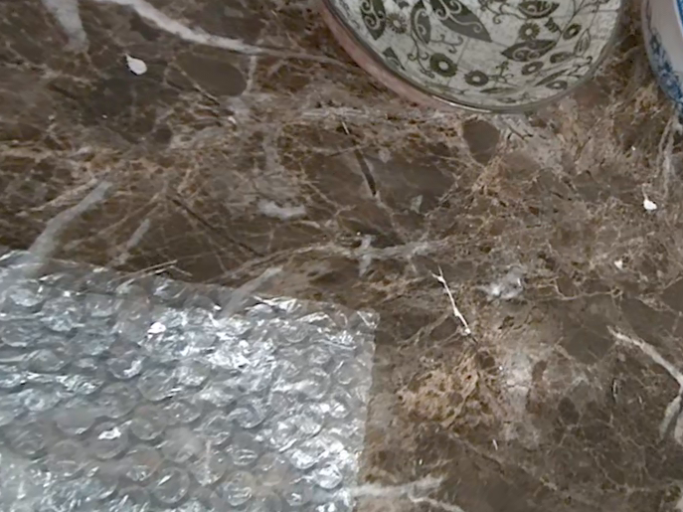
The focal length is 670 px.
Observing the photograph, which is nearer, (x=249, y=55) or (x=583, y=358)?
(x=249, y=55)

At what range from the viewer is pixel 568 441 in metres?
0.256

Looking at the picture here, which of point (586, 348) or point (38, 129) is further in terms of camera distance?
point (586, 348)

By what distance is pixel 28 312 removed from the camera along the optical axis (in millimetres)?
216

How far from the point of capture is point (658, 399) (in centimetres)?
26.7

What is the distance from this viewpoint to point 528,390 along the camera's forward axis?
25.4 cm

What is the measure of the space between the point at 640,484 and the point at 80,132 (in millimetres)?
237

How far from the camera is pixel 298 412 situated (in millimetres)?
231

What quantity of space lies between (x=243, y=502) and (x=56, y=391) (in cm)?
6.1

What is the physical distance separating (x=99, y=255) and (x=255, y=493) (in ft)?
0.271

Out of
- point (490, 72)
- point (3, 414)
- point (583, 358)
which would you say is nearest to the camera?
point (3, 414)

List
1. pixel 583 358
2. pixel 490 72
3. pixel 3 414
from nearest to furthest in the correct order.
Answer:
pixel 3 414 → pixel 490 72 → pixel 583 358

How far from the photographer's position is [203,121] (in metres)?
0.234

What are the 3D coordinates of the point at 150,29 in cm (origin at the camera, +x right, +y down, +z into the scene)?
(-5.9, -6.9, 23.3)

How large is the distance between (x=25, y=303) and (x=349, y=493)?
110mm

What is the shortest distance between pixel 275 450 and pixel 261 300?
0.044m

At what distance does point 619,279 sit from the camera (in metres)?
0.267

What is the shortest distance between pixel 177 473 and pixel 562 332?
141 millimetres

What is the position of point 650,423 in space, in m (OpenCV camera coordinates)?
(0.130, 0.067, 0.265)

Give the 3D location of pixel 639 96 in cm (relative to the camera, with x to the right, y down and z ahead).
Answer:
(13.5, -6.7, 27.7)

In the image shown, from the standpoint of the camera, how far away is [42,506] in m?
0.214

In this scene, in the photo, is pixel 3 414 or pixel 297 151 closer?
pixel 3 414

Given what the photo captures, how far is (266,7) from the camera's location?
241mm
